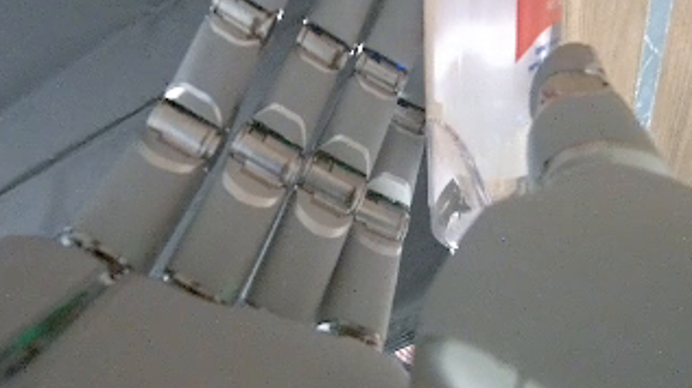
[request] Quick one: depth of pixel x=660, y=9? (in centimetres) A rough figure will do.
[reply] Pixel x=660, y=9 sits about 35 centimetres away.
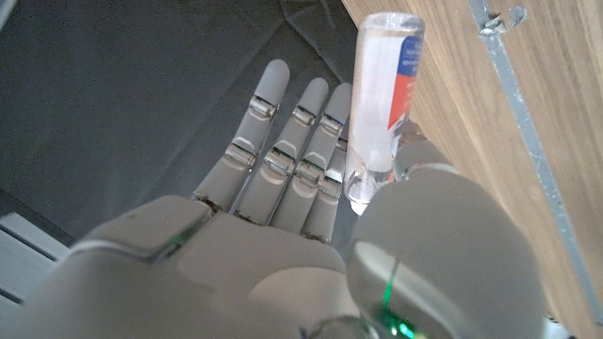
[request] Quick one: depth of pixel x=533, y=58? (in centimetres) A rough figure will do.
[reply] Pixel x=533, y=58 sits about 21 centimetres away.
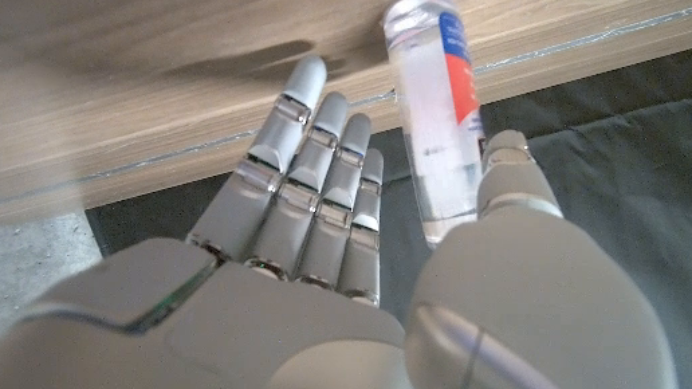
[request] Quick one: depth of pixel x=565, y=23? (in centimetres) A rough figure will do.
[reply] Pixel x=565, y=23 sits about 20 centimetres away.
